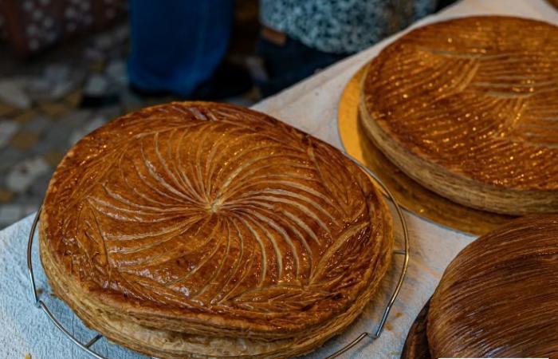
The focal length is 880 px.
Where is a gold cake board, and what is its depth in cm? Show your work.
Location: (399, 179)
Edges: (339, 113), (479, 234)
Size in pixels = √((479 − 339)² + (234 − 113)²) = 185 px
True size ≈ 18.0 cm
Distance = focal length × true size / size in pixels = 880 × 18.0 / 185 = 85.6 cm
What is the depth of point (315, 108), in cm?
94.8
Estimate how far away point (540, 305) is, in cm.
63.9
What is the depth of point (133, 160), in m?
0.775
